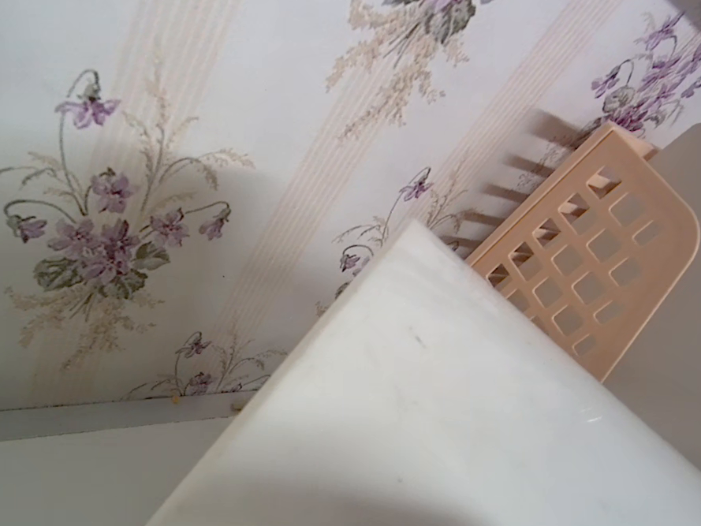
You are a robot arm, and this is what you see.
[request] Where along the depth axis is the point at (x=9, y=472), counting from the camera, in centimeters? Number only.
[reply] 26.8
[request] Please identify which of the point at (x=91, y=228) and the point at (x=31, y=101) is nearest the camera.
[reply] point at (x=31, y=101)
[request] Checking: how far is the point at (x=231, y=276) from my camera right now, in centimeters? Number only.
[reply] 33.3
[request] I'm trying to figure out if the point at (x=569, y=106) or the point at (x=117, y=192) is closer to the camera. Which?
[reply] point at (x=117, y=192)
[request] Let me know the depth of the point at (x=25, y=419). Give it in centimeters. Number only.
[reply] 30.7
